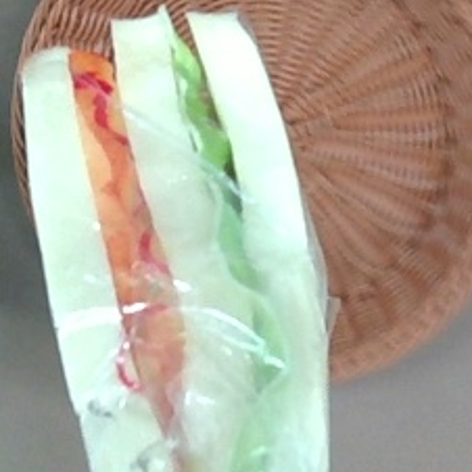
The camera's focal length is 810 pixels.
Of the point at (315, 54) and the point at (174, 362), the point at (174, 362) is higher.
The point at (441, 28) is 3.1 centimetres above the table.
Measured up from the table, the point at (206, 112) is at 36.7 centimetres.
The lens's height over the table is 50.0 centimetres.
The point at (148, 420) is 39.9 centimetres above the table.
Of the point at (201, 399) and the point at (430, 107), the point at (430, 107) is lower.
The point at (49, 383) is 0.0 centimetres above the table.
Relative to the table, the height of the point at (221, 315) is 38.8 centimetres.
